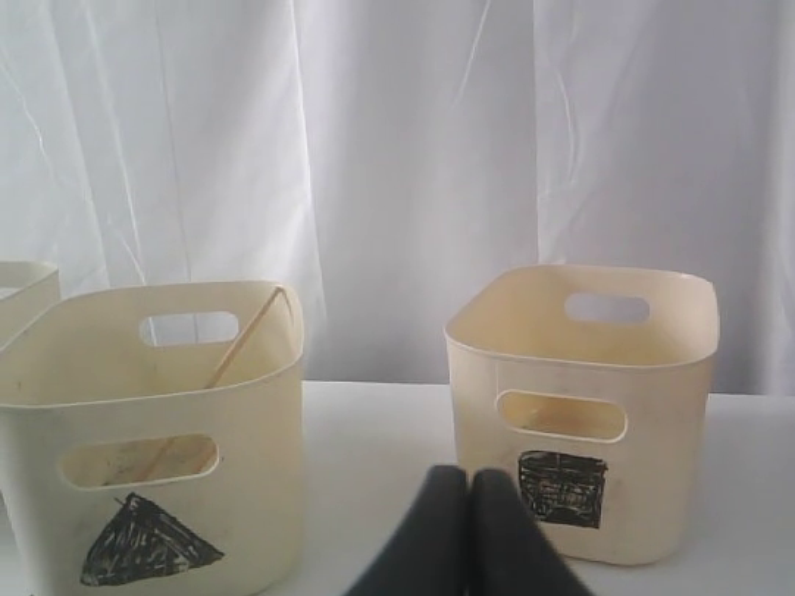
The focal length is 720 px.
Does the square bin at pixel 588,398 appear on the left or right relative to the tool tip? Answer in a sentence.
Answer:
Relative to my fingers, the square bin at pixel 588,398 is on my right.
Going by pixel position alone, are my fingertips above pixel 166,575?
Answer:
Yes.
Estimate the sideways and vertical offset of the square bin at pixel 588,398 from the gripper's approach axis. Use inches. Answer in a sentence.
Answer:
The sideways and vertical offset from the gripper's axis to the square bin at pixel 588,398 is 3.0 in right and 4.7 in down.
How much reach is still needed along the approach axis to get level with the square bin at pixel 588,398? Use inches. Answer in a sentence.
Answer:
The square bin at pixel 588,398 lies ahead of the gripper tips, along the gripper axis, by 11.3 in.
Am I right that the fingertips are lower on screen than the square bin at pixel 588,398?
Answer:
Yes.
